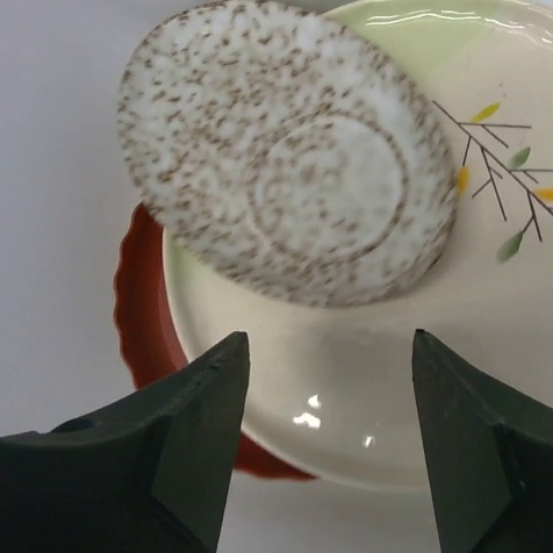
Estimate depth: the brown-speckled white plate seen at column 328, row 227.
A) 1.2 inches
B) 4.1 inches
C) 7.5 inches
D) 2.2 inches
C
What depth does the camera see the red plate seen at column 152, row 353 at?
A) 4.1 inches
B) 8.6 inches
C) 2.0 inches
B
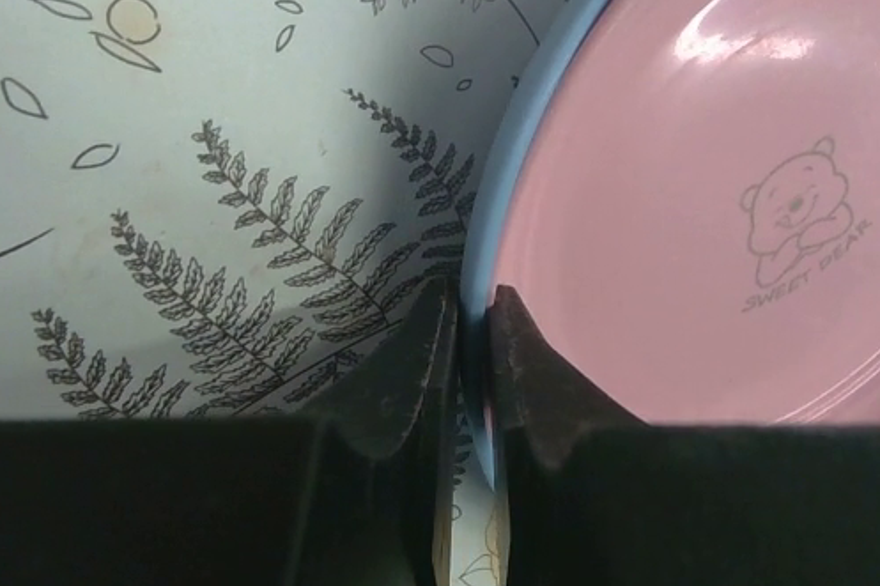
Estimate depth: the pink plate seen at column 787, row 208.
A) 7.3 inches
B) 2.8 inches
C) 11.8 inches
D) 4.5 inches
A
What depth does the camera see the light blue plate seen at column 578, row 15 at?
A) 7.0 inches
B) 4.6 inches
B
